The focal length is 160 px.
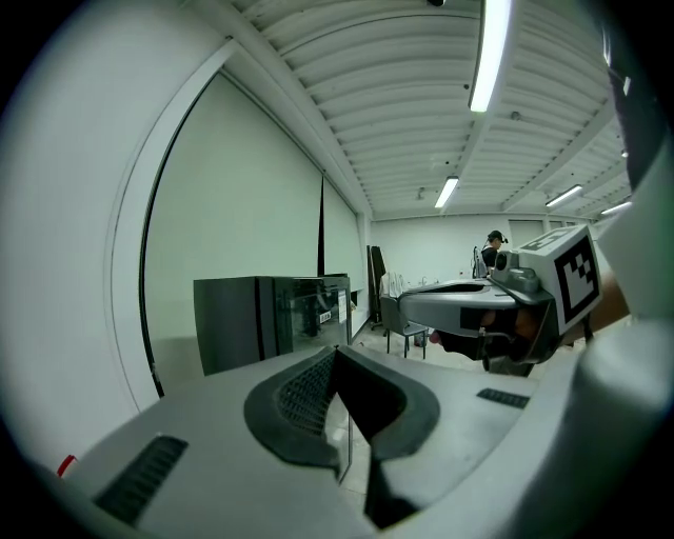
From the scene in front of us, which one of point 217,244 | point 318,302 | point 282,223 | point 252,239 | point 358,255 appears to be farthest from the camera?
point 358,255

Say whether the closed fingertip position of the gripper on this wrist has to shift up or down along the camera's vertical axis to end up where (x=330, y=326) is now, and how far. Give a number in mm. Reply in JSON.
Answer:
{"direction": "down", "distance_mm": 111}

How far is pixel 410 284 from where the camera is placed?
13.705ft

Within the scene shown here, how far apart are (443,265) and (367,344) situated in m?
3.185

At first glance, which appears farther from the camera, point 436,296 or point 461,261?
point 461,261

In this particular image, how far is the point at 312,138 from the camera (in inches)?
60.35

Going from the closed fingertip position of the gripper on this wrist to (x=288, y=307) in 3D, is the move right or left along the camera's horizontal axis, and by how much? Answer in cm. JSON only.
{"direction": "left", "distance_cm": 10.0}

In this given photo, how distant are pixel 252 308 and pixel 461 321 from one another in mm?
304

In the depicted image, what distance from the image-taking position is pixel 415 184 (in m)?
2.974

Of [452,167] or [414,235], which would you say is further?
[414,235]

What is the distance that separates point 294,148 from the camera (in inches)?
59.27

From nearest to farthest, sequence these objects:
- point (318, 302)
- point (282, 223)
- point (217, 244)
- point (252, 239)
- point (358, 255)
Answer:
point (318, 302) < point (217, 244) < point (252, 239) < point (282, 223) < point (358, 255)

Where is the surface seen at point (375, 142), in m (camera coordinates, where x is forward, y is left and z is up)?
(1.923, -0.570, 1.844)

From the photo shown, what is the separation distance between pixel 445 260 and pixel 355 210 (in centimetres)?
283.4

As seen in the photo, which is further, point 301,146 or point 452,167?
point 452,167

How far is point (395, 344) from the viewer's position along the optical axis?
2266 mm

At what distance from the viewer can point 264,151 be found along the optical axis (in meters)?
1.112

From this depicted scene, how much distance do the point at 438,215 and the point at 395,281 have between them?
2562mm

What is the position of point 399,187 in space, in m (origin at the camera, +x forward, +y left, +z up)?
(3.159, -1.401, 1.799)

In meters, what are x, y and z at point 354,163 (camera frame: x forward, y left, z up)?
(2.418, -0.310, 1.803)

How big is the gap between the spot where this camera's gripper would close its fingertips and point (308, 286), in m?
0.254

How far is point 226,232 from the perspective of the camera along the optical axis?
86.8 centimetres

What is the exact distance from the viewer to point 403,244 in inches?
170.78

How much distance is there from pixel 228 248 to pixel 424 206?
4757 mm

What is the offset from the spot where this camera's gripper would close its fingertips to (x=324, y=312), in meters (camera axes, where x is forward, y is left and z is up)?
(0.306, 0.038, -0.062)

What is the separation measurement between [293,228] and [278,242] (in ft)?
0.894

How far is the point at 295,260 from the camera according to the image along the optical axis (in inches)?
61.59
